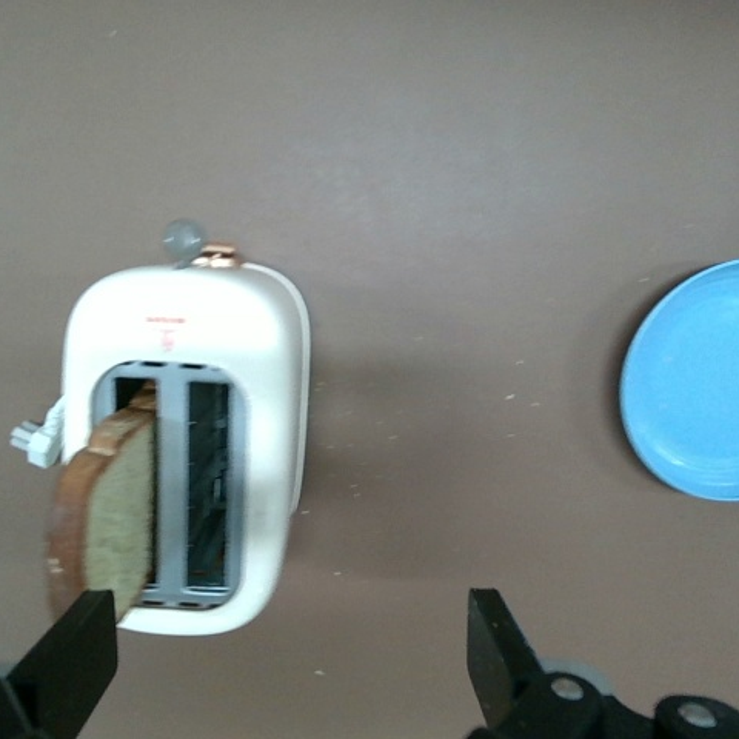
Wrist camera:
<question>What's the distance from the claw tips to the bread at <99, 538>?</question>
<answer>The distance separating the bread at <99, 538> from the fingertips is 6.3 in.</answer>
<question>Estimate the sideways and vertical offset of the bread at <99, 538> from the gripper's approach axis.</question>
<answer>The sideways and vertical offset from the gripper's axis to the bread at <99, 538> is 4.0 in left and 1.0 in down.</answer>
